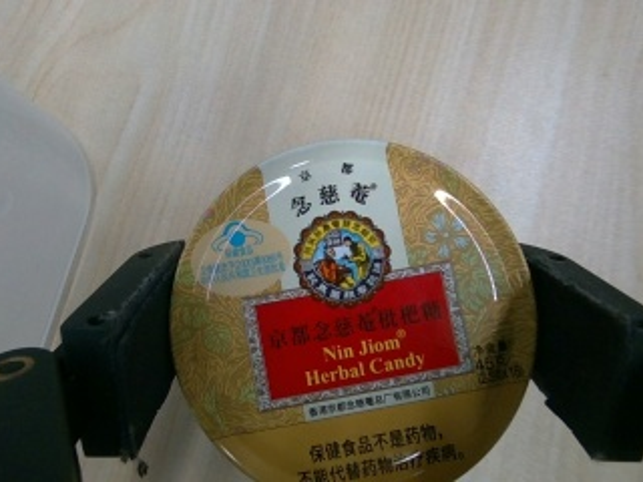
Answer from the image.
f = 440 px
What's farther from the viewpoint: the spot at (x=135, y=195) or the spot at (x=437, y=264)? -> the spot at (x=135, y=195)
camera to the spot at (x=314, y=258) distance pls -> 80 mm
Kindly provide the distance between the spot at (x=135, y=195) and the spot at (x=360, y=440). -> 92 mm
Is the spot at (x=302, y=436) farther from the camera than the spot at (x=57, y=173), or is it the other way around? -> the spot at (x=57, y=173)
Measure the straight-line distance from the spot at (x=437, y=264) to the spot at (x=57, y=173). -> 111 mm
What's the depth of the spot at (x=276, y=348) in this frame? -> 79 mm
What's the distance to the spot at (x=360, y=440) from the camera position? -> 78 mm
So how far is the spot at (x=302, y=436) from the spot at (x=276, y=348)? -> 16 mm
